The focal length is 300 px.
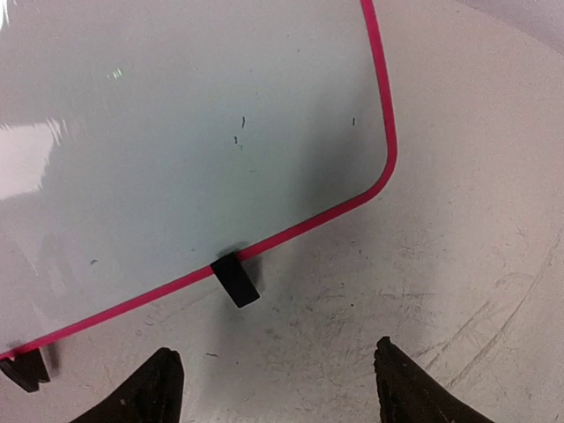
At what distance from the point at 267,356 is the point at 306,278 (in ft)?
0.160

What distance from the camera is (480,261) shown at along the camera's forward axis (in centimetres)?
16.2

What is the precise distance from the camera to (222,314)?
16.2 centimetres

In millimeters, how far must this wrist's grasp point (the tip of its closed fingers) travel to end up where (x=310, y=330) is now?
66

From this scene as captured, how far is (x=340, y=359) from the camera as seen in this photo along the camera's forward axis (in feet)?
0.490

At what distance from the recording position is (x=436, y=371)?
14.2 cm

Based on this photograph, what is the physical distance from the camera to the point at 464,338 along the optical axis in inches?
5.77

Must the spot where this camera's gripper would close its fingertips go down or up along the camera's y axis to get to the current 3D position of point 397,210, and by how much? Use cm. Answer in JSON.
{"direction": "up", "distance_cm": 5.2}

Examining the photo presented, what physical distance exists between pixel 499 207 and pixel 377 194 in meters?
0.094

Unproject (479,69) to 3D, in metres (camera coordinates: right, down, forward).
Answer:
(0.194, -0.136, 0.222)

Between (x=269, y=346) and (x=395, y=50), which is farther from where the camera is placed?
(x=395, y=50)

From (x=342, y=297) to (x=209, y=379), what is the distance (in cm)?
8.8

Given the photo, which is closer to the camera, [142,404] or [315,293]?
[142,404]

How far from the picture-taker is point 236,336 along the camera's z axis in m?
0.157

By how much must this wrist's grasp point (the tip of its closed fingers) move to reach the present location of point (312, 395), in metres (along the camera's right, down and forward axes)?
(0.018, 0.048, 0.049)

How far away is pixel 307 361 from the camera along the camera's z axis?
0.492 ft

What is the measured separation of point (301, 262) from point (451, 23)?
305 millimetres

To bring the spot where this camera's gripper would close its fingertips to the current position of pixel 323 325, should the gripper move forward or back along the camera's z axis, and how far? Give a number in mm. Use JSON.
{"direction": "forward", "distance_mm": 63}

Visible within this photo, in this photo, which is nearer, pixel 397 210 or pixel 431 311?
pixel 431 311

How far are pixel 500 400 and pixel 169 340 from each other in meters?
0.210

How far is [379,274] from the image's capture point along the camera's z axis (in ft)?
0.540

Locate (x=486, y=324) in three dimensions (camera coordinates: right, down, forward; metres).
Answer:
(0.130, 0.070, 0.148)

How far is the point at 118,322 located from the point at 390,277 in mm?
165

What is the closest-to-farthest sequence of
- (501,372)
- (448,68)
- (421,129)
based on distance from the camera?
(501,372) → (421,129) → (448,68)

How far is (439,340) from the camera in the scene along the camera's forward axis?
0.148 metres

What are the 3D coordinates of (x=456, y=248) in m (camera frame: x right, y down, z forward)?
(0.114, 0.023, 0.167)

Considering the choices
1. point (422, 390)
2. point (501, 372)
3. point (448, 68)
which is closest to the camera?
point (422, 390)
